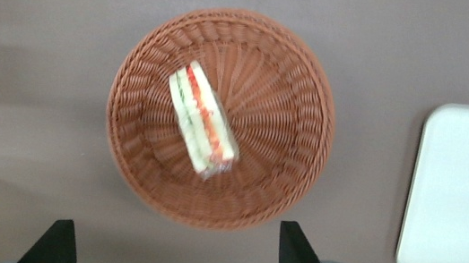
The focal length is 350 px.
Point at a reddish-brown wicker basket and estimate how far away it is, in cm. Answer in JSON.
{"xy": [268, 79], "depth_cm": 47.6}
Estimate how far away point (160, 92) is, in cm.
48.3
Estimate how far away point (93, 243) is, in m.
0.541
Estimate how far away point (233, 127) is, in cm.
48.6
